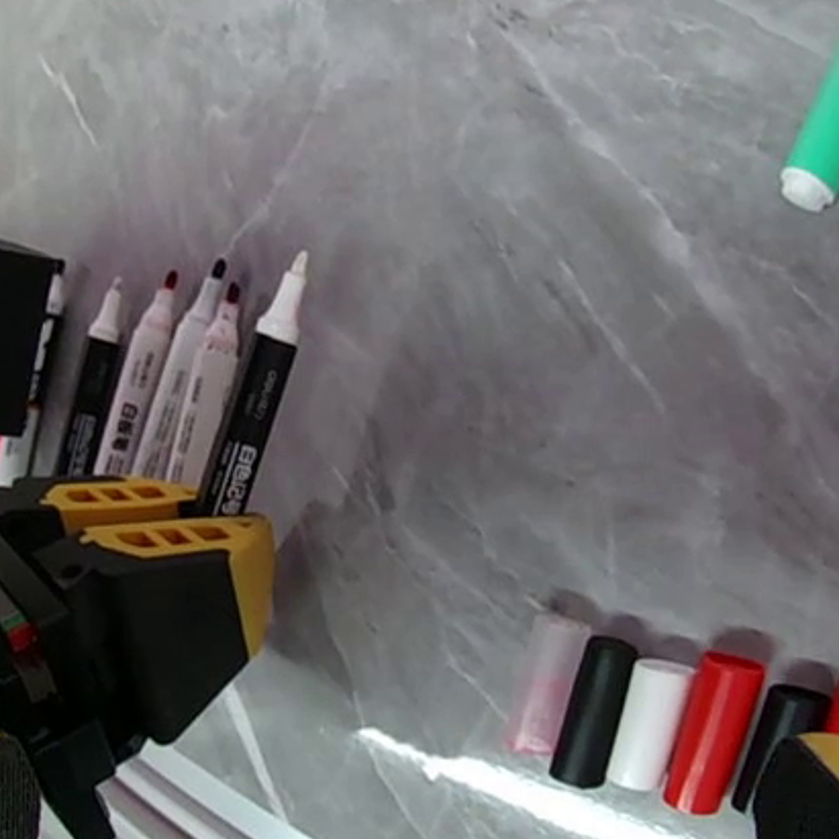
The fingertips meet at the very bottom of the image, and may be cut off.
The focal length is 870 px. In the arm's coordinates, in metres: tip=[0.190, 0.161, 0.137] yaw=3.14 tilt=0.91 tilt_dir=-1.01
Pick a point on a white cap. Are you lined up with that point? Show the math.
White cap: at (656, 699)
Where the gripper would land if lowered straight down: (694, 682)
Gap right in the image ≈ -0.009 m
Gap up in the image ≈ -0.004 m
Image right, in the arm's axes = (cos(yaw), sin(yaw)) = (cos(3.14), sin(3.14)) = (-1.000, 0.002)
Image up, in the arm's axes = (-sin(yaw), cos(yaw)) = (-0.002, -1.000)
Move = gap right × image right + gap up × image up = -0.009 × (-1.000, 0.002) + (-0.004) × (-0.002, -1.000) = (0.009, 0.004) m
Target = tip + move = (0.190, 0.161) + (0.009, 0.004) = (0.199, 0.165) m
Length of the move = √(0.009² + 0.004²) = 0.010 m
Lined up (within 0.02 m)? 0.010 < 0.02, so yes
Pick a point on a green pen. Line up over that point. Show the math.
Green pen: at (837, 121)
Where the gripper would land if lowered straight down: (694, 682)
Gap right in the image ≈ 0.053 m
Gap up in the image ≈ 0.130 m
Image right, in the arm's axes = (cos(yaw), sin(yaw)) = (cos(3.14), sin(3.14)) = (-1.000, 0.002)
Image up, in the arm's axes = (-sin(yaw), cos(yaw)) = (-0.002, -1.000)
Move = gap right × image right + gap up × image up = 0.053 × (-1.000, 0.002) + 0.130 × (-0.002, -1.000) = (-0.053, -0.130) m
Target = tip + move = (0.190, 0.161) + (-0.053, -0.130) = (0.137, 0.031) m
Length of the move = √((-0.053)² + (-0.130)²) = 0.140 m
Lined up already (within 0.02 m)? 0.140 ≥ 0.02, so no
